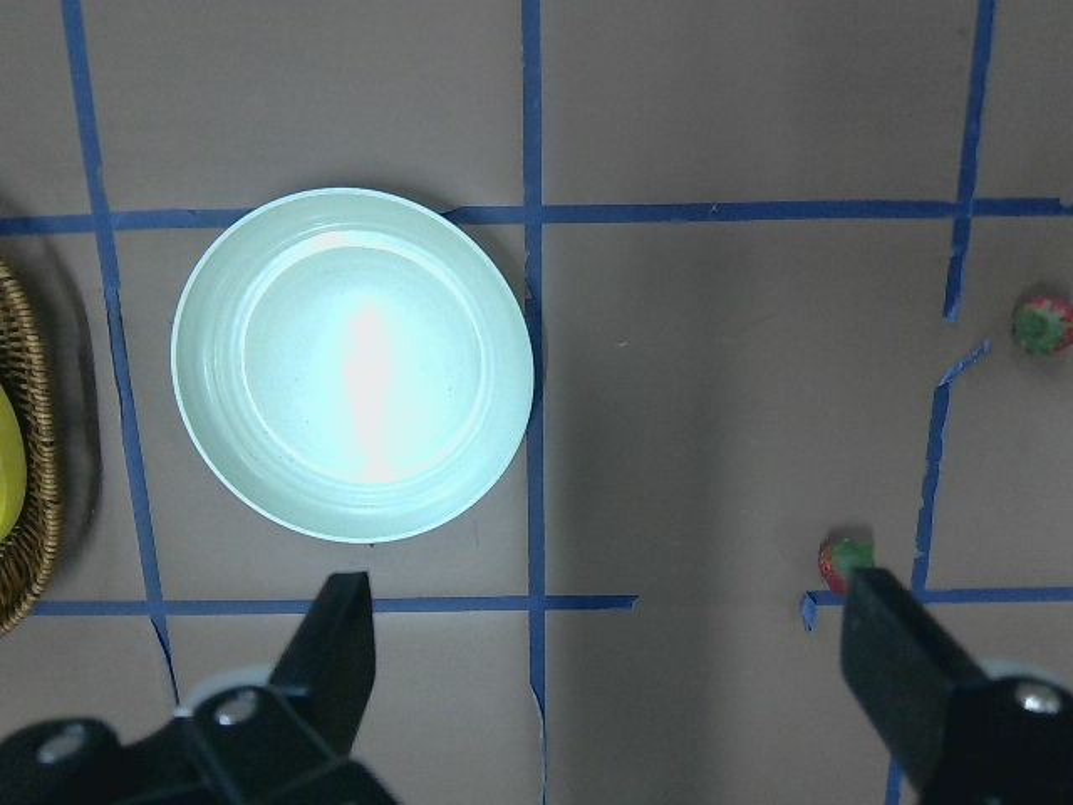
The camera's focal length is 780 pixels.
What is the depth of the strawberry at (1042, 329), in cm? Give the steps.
Real size ~ 3.2 cm
Edge pixels: (1042, 296), (1042, 354)
Apparent size = 354 - 296 = 58 px
Depth = focal length * real size / apparent size = 780 * 3.2 / 58 = 43.0 cm
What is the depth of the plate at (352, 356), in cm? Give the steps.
Real size ~ 19.9 cm
Edge pixels: (222, 235), (481, 495)
Apparent size = sqrt((481 - 222)**2 + (495 - 235)**2) = 367 px
Depth = focal length * real size / apparent size = 780 * 19.9 / 367 = 42.3 cm
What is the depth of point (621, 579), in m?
0.49
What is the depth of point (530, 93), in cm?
41.7
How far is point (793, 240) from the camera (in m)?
0.44
